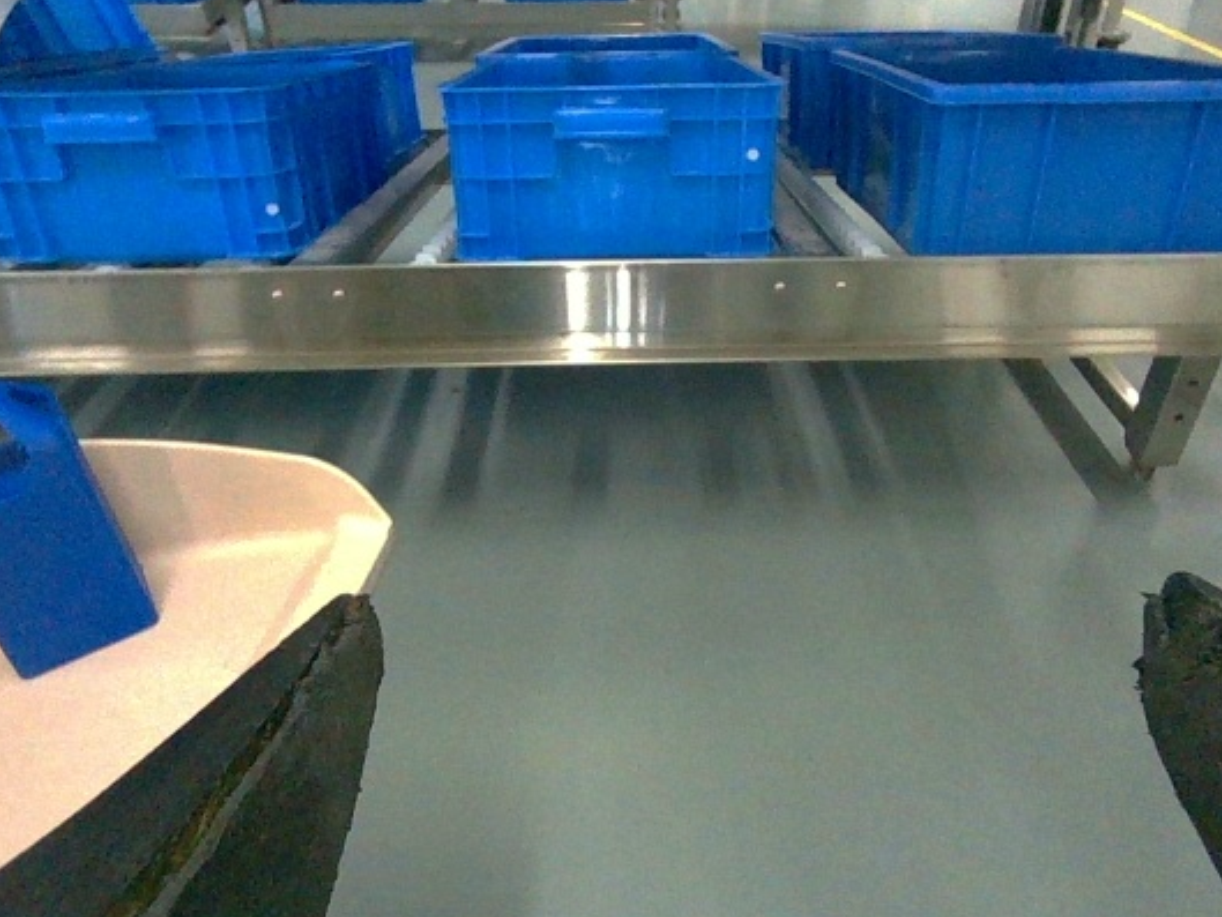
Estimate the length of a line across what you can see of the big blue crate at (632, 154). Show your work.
Physical span ≈ 31.8 cm
Endpoints: (454, 158), (775, 152)
Span in the image = √((775 − 454)² + (158 − 152)²) = 321 px
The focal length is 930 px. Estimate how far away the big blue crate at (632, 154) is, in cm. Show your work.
Depth = focal length × physical span / span in the image = 930 × 31.8 / 321 = 92.1 cm
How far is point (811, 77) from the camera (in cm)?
132.2
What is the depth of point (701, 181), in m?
0.92
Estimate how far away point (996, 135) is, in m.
0.88
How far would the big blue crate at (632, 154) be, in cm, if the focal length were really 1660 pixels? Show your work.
Depth = focal length × physical span / span in the image = 1660 × 31.8 / 321 = 164.4 cm
